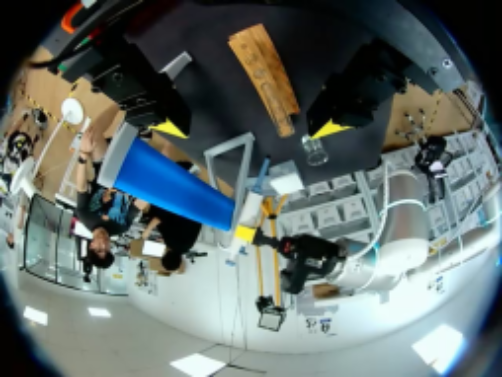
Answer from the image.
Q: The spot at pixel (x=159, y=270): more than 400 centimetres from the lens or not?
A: no
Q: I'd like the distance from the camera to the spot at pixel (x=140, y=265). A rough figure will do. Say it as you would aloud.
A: three hundred sixty-five centimetres
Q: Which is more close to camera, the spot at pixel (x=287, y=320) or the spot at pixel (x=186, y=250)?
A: the spot at pixel (x=186, y=250)
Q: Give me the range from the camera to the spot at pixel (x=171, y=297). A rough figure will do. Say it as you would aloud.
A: two hundred eighty-eight centimetres
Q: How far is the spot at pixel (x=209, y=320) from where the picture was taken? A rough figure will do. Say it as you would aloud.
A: two hundred thirty-three centimetres
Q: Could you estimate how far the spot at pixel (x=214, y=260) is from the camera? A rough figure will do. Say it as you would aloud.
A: two hundred seventy-six centimetres
